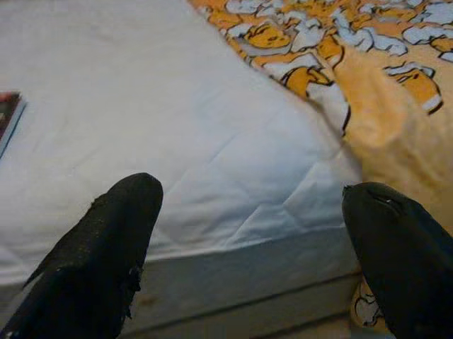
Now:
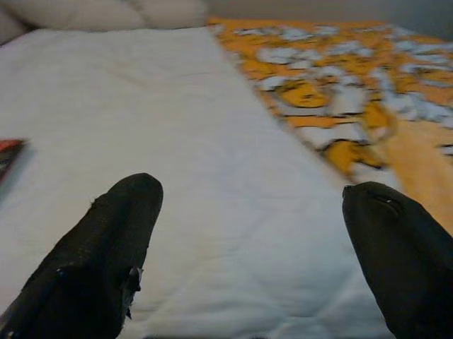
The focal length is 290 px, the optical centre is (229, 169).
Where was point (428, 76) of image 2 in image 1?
[383, 14]
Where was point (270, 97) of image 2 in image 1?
[239, 43]
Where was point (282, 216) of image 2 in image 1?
[251, 131]
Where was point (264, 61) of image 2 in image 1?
[232, 12]
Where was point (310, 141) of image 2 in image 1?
[274, 74]
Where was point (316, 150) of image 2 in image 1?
[279, 80]
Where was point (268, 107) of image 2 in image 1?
[237, 52]
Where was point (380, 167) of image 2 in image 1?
[330, 85]
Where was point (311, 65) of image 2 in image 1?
[275, 12]
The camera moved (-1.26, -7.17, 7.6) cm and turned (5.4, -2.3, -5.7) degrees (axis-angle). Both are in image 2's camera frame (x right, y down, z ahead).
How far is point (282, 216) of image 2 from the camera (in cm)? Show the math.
In image 1: (251, 131)
Lens distortion: small
Without the rotation = (251, 131) rotated by (-5.4, 2.3, 5.7) degrees = (265, 161)
Disparity in y = 161 - 216 = -55 px
Pixels from centre = 161 - 169 = -8 px
Depth = (focal length * move down - pixels from centre * move ahead) / disparity = (290 * (-7.17) - (-8) * 7.6) / (-55) = (-2079.3 - (-60.8)) / (-55) = -2018.5 / (-55) = 36.7 cm
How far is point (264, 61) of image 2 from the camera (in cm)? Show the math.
In image 1: (232, 12)
Lens distortion: small
Without the rotation = (232, 12) rotated by (-5.4, 2.3, 5.7) degrees = (257, 47)
Disparity in y = 47 - 61 = -14 px
Pixels from centre = 47 - 169 = -122 px
Depth = (focal length * move down - pixels from centre * move ahead) / disparity = (290 * (-7.17) - (-122) * 7.6) / (-14) = (-2079.3 - (-927.2)) / (-14) = -1152.1 / (-14) = 82.3 cm
